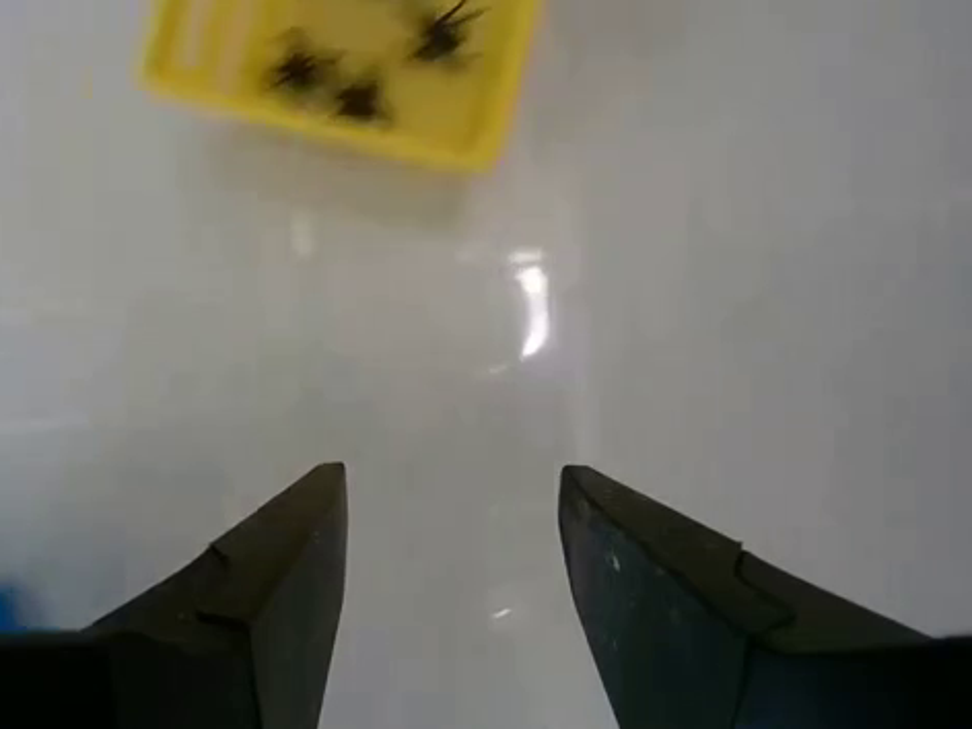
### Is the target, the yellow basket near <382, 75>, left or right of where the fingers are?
Left!

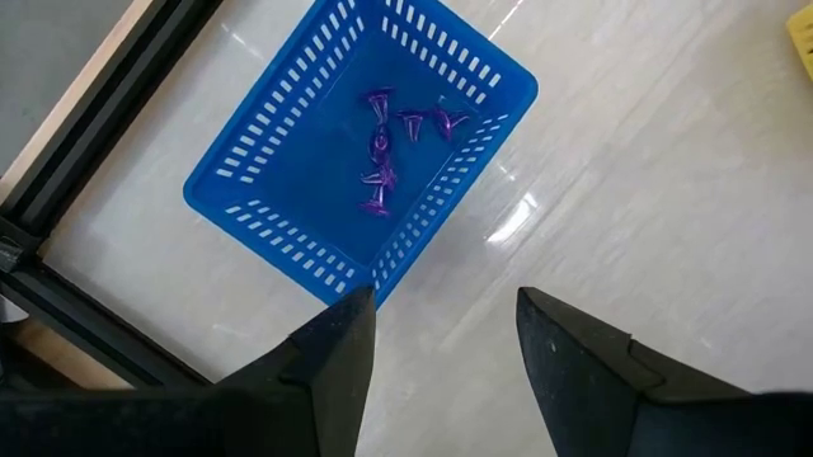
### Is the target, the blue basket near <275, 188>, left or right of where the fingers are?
Left!

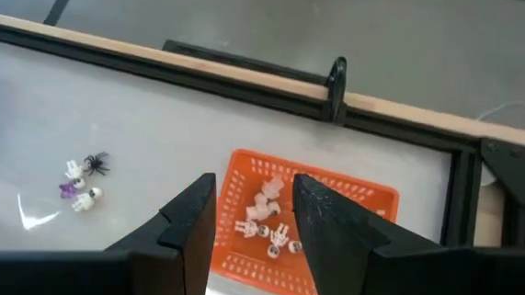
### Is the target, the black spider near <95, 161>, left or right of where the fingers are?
Left!

